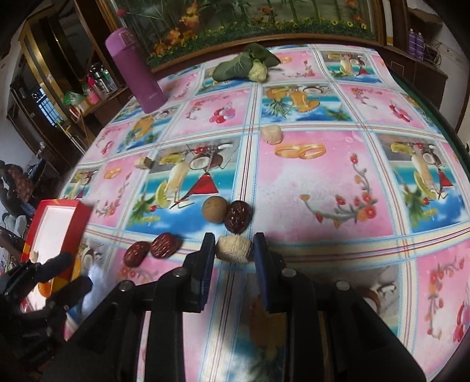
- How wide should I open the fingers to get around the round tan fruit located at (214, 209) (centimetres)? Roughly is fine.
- 2 centimetres.
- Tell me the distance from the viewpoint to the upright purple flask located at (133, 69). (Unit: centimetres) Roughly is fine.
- 27 centimetres.
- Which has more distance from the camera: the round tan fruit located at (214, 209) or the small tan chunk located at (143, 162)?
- The small tan chunk.
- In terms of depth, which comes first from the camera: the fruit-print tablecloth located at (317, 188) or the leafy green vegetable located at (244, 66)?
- The fruit-print tablecloth.
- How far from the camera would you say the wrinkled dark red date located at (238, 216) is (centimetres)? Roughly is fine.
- 14 centimetres.
